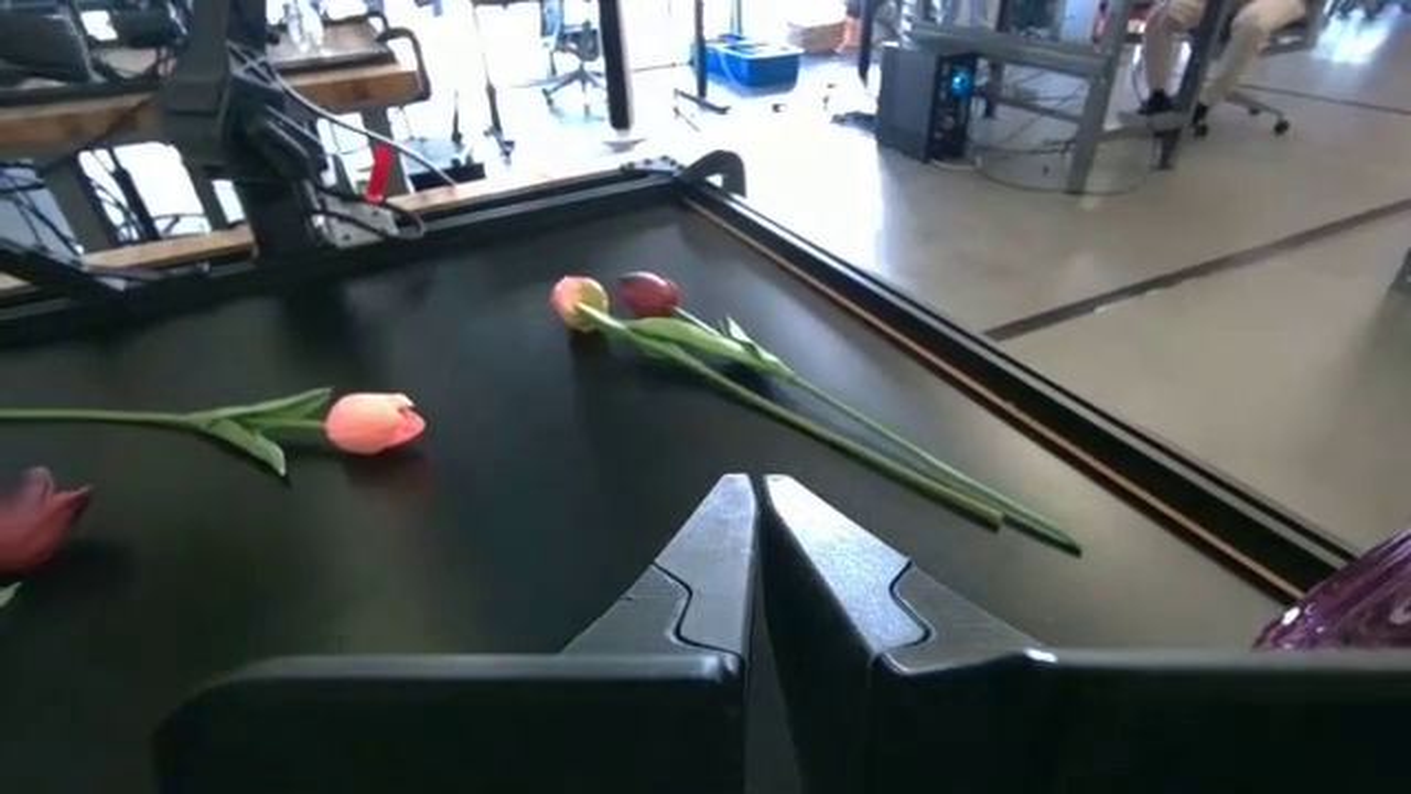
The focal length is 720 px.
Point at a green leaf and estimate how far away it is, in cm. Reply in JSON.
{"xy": [223, 428], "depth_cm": 40.7}
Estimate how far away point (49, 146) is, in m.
1.282
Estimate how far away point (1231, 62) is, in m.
3.032
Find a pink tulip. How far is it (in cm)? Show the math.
Pixel: (375, 420)
Opposite edges: (327, 423), (424, 423)
Size in pixels = 424 − 327 = 97 px
Actual size ≈ 5.0 cm
Depth = focal length × actual size / size in pixels = 720 × 5.0 / 97 = 37.1 cm
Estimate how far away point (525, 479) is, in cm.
37.4
